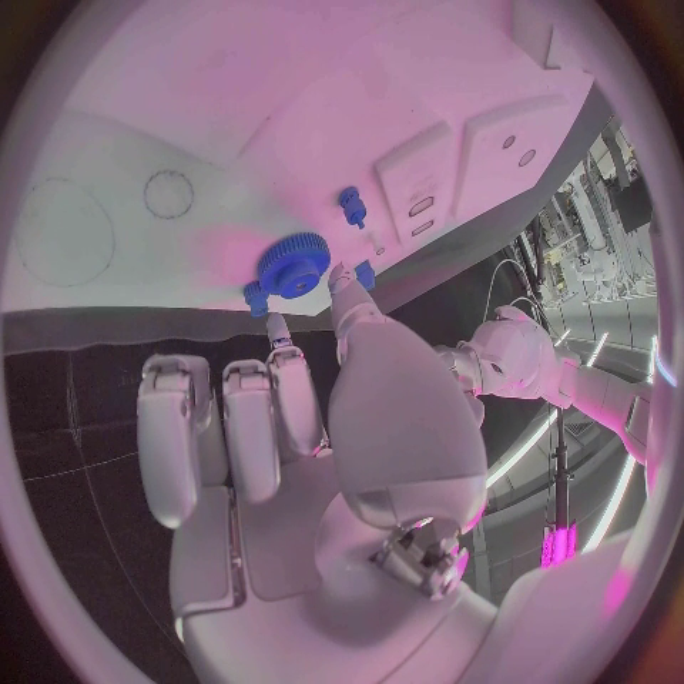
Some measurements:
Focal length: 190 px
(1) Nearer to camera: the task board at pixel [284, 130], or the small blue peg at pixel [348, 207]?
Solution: task board
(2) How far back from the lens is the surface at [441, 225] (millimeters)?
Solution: 179
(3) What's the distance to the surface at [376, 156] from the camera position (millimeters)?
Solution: 89
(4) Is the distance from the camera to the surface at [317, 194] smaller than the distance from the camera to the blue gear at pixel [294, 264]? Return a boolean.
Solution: True
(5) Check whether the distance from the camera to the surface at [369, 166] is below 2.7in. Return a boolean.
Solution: False
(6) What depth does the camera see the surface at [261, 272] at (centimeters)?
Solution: 13.4
